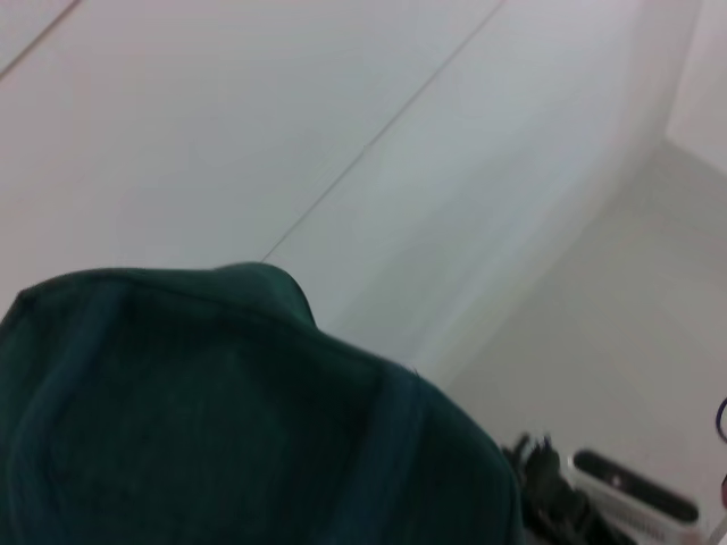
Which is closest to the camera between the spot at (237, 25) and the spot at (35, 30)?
The spot at (35, 30) is closer.
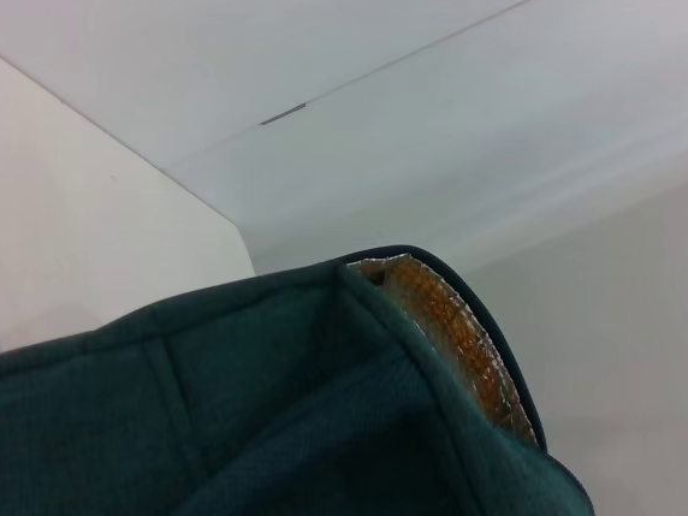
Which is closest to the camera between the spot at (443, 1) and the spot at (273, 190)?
The spot at (443, 1) is closer.
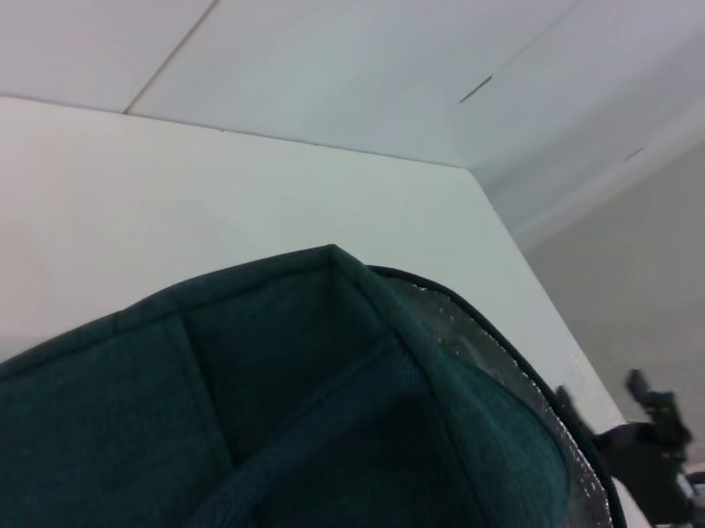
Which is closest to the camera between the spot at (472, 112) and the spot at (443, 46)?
The spot at (443, 46) is closer.
